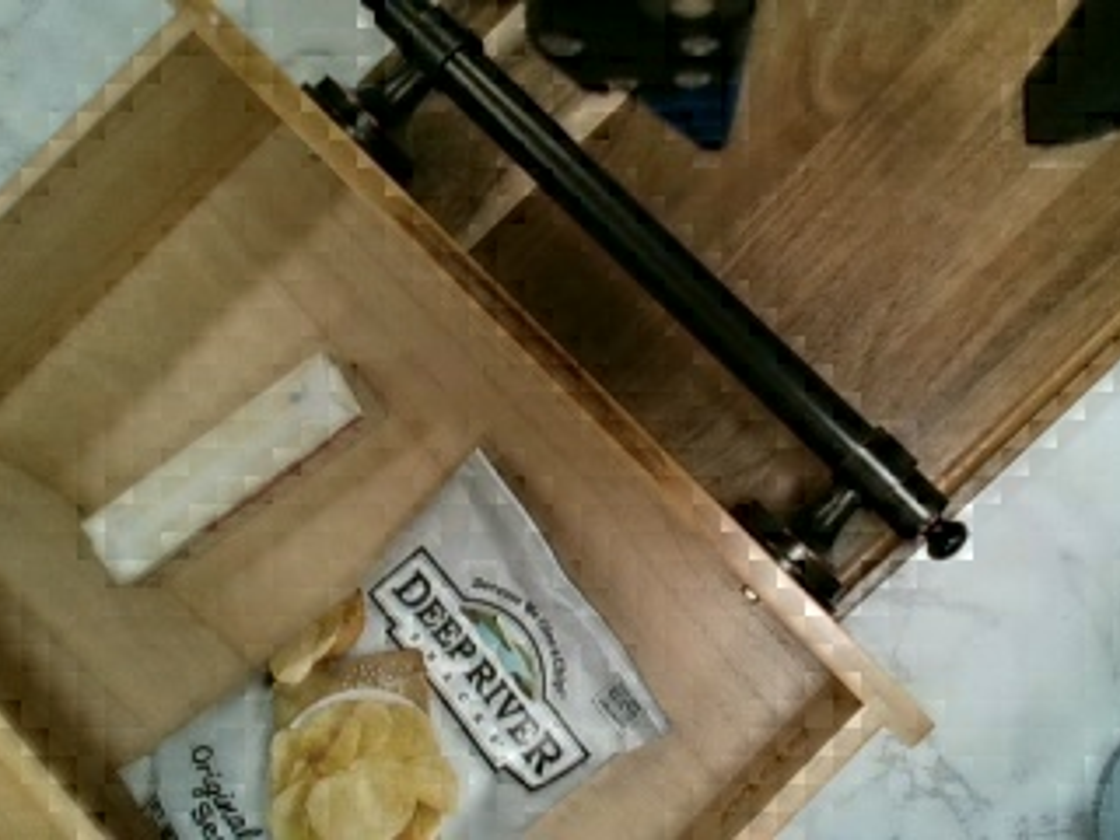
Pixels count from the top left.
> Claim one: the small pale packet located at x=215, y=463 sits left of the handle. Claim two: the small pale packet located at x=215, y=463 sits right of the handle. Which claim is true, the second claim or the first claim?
The first claim
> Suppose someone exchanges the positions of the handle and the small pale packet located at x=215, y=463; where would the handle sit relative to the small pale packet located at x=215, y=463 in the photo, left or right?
Left
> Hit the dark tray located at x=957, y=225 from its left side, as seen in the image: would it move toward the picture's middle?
No
